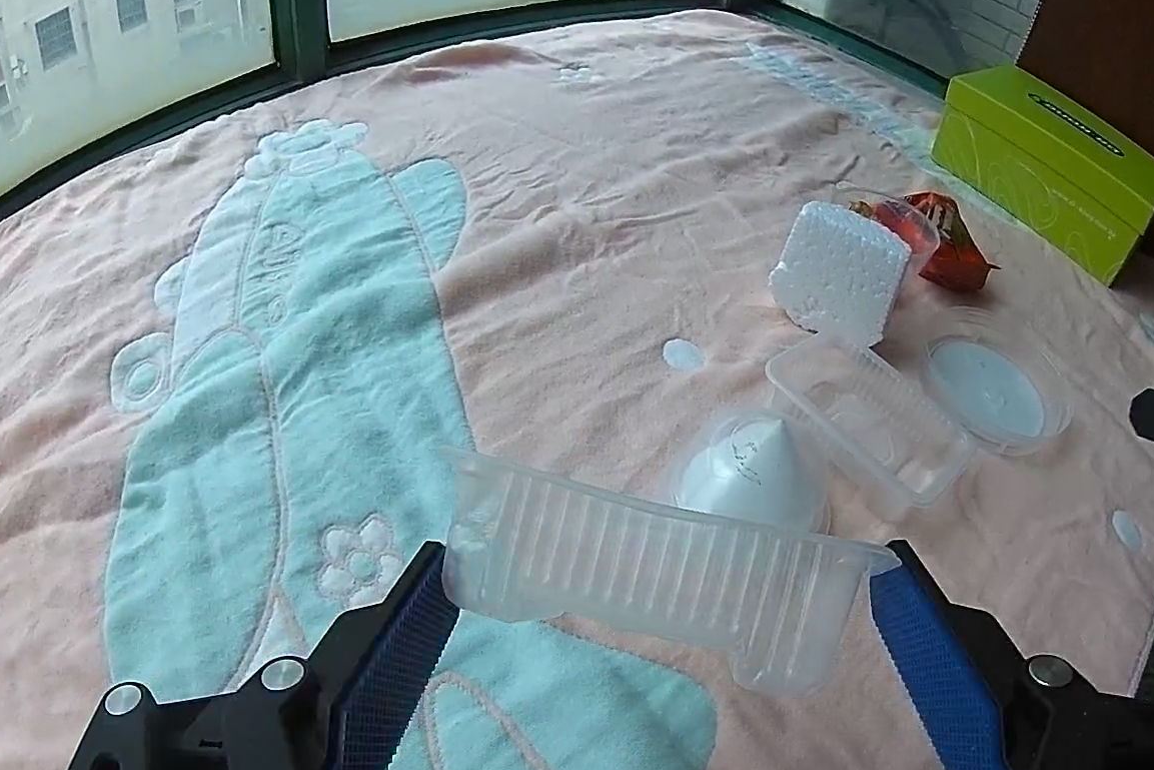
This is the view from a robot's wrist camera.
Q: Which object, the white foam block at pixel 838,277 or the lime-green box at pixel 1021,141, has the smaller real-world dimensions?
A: the white foam block
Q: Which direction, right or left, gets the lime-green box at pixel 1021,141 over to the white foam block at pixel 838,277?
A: left
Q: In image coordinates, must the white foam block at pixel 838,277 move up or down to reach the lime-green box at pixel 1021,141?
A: up
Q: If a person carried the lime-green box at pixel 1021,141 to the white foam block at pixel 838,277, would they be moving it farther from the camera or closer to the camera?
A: closer
